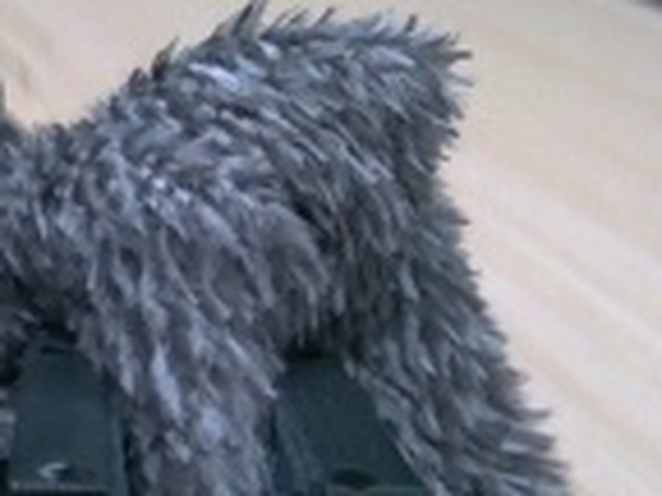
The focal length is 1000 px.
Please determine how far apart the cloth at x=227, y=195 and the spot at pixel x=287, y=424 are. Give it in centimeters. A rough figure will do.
Approximately 2cm.
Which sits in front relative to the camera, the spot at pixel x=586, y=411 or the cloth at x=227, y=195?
Should be the cloth at x=227, y=195.
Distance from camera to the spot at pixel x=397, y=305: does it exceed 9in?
No.
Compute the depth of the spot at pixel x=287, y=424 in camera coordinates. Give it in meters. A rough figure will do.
About 0.08m from the camera.
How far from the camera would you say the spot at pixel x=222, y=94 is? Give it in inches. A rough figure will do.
It's about 4in away.
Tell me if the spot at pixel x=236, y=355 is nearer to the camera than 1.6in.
No.
